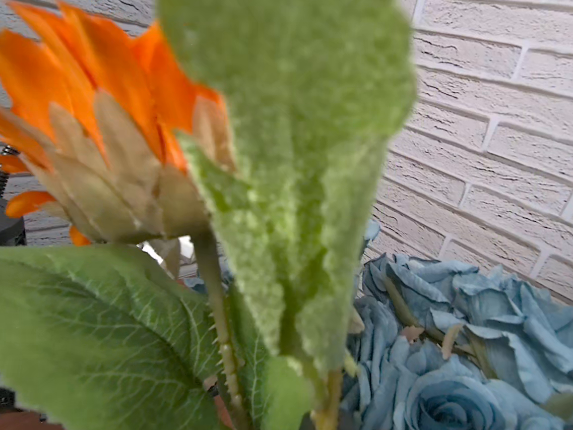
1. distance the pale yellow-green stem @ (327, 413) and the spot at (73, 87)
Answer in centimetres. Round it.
About 9 cm
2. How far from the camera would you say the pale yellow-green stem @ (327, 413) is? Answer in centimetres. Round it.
About 7 cm
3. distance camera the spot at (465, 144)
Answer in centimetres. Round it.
About 52 cm
